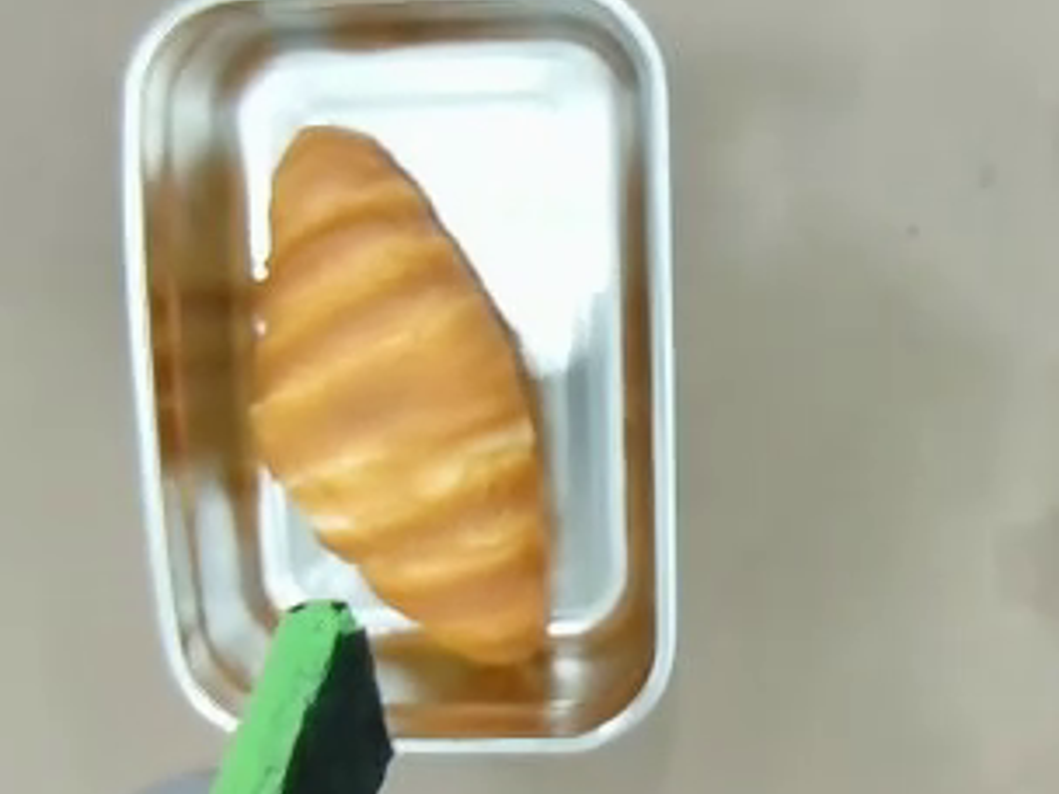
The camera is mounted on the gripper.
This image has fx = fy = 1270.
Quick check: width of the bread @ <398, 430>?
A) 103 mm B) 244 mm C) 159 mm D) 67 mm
D

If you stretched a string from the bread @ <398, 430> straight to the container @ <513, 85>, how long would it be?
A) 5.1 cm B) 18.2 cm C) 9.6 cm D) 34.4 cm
C

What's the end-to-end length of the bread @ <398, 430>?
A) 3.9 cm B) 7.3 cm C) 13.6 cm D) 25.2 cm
C

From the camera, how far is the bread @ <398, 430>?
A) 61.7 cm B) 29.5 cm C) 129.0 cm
B

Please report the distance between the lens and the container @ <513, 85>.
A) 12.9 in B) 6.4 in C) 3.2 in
A

